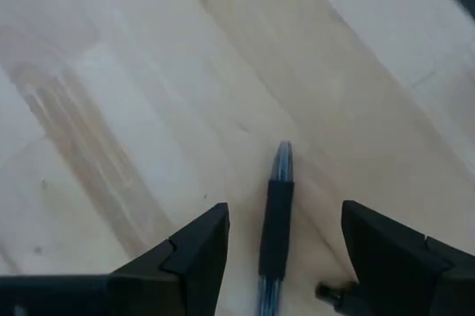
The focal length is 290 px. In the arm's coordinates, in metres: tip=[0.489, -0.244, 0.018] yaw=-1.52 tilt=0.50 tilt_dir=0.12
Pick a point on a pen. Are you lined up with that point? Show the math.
Pen: at (277, 211)
Spot straight below the gripper: (283, 210)
Gap right in the image ~ -0.002 m
Gap up in the image ~ 0.000 m
Image right, in the arm's axes = (cos(yaw), sin(yaw)) = (cos(-1.52), sin(-1.52)) = (0.051, -0.999)
Image up, in the arm's axes = (-sin(yaw), cos(yaw)) = (0.999, 0.051)
Move = gap right * image right + gap up * image up = -0.002 * (0.051, -0.999) + 0.000 * (0.999, 0.051) = (0.000, 0.002) m
Goal = tip + move = (0.489, -0.244) + (0.000, 0.002) = (0.489, -0.242) m
Length of the move = sqrt(0.000**2 + 0.002**2) = 0.002 m
Lined up (within 0.02 m)? 0.002 < 0.02, so yes
